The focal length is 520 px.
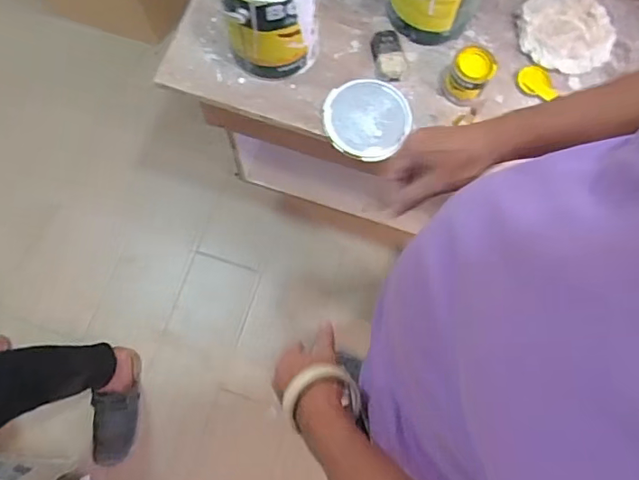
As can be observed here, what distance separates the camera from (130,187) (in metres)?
1.585

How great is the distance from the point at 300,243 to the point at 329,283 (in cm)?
15.0

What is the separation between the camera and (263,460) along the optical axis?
1456 millimetres

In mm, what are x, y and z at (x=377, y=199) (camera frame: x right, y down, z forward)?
(170, -118, 1536)

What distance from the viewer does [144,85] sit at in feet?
5.480

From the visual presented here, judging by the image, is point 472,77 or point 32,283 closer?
point 472,77

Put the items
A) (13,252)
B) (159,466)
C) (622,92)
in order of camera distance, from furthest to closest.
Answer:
(13,252) → (159,466) → (622,92)

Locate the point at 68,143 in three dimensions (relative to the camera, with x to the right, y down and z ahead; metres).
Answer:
(-0.746, -0.285, 1.558)

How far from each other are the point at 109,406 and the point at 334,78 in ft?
3.248

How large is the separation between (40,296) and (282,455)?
2.785 feet

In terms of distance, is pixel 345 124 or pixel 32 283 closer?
pixel 345 124

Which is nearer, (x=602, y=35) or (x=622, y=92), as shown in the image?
(x=622, y=92)

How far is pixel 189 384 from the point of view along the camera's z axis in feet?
4.727

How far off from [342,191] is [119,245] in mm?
704

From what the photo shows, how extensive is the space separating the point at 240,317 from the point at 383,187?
561 mm

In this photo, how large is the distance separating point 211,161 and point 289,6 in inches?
33.87

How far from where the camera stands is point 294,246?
62.49 inches

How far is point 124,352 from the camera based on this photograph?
56.30 inches

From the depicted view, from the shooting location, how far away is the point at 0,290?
1.506m

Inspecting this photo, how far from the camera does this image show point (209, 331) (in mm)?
1499

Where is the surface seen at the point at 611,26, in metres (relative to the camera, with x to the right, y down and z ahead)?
(0.586, -0.428, 1.053)

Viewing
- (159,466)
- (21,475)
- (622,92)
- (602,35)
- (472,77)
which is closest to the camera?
(622,92)

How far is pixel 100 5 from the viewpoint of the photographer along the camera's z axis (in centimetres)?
178.0
